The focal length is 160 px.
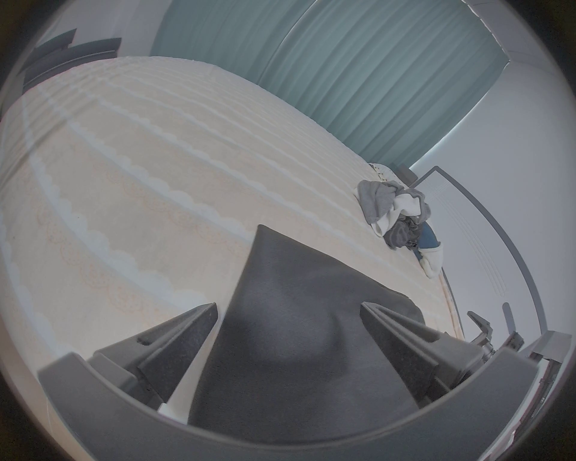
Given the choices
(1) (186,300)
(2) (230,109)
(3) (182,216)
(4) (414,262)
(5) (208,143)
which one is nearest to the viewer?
(1) (186,300)

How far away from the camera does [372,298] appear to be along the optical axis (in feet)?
0.521

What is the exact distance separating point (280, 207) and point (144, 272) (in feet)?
0.512

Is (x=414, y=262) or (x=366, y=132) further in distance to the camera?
(x=366, y=132)

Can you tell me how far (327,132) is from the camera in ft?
3.158

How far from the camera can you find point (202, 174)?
0.512 feet

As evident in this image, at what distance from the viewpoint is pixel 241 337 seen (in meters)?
0.084

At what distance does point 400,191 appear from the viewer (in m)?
0.384

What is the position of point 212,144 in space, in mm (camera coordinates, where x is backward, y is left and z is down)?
(-195, 107, -125)

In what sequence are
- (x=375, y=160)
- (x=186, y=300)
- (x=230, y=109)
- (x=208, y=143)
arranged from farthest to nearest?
(x=375, y=160), (x=230, y=109), (x=208, y=143), (x=186, y=300)

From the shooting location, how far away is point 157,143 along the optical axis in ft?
0.463

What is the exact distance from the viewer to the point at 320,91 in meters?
1.067

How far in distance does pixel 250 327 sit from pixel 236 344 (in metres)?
0.014

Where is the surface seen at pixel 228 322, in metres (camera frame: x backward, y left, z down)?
(-0.086, 0.036, 0.057)

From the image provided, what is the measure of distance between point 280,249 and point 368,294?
0.116 m

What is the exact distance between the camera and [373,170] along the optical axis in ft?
3.324

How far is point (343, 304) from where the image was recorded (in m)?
0.137

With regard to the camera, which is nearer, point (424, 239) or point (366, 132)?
point (424, 239)

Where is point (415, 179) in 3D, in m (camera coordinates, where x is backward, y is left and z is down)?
(-1.144, -1.187, -0.476)

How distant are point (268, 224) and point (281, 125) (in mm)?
412

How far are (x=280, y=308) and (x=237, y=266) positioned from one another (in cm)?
4.8

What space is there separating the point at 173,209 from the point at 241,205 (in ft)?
0.223

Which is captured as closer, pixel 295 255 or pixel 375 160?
pixel 295 255
